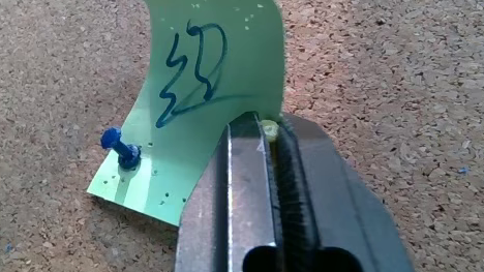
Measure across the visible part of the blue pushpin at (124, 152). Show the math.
True size ≈ 1.4 cm
Opposite edges: (103, 132), (138, 165)
Size in pixels = √((138 − 103)² + (165 − 132)²) = 48 px
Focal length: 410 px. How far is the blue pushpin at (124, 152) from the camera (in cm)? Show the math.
Distance = focal length × true size ÷ size in pixels = 410 × 1.4 ÷ 48 = 12.0 cm
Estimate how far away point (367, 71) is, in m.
0.113
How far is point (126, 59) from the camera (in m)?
0.141
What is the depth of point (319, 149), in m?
0.082
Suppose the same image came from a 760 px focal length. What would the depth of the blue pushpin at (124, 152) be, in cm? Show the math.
Distance = focal length × true size ÷ size in pixels = 760 × 1.4 ÷ 48 = 22.2 cm
